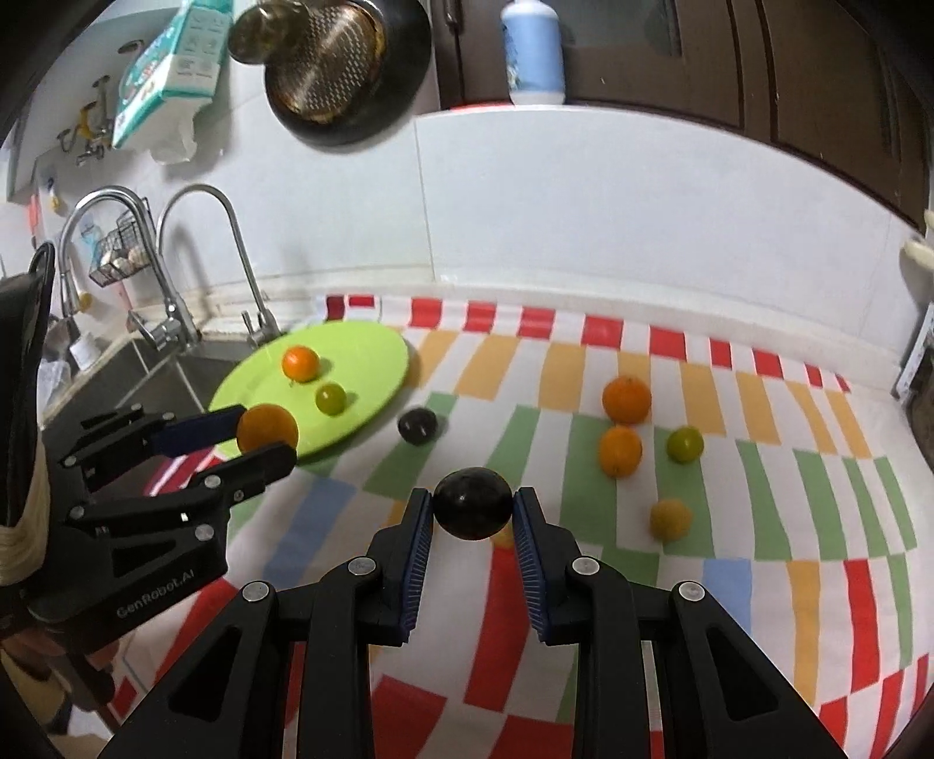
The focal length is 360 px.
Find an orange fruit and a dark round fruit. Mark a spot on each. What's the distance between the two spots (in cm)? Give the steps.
Orange fruit: pixel (627, 396), depth ≈ 26.2 cm
Dark round fruit: pixel (471, 501), depth ≈ 11.6 cm
Offset across the image ≈ 12.7 cm
Depth offset = 26.2 - 11.6 = 14.6 cm
Straight-line distance = sqrt(offset across the image^2 + depth offset^2) = sqrt(12.7^2 + 14.6^2) = 19.4 cm
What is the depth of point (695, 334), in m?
0.348
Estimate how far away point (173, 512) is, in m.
0.086
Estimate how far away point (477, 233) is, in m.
0.376
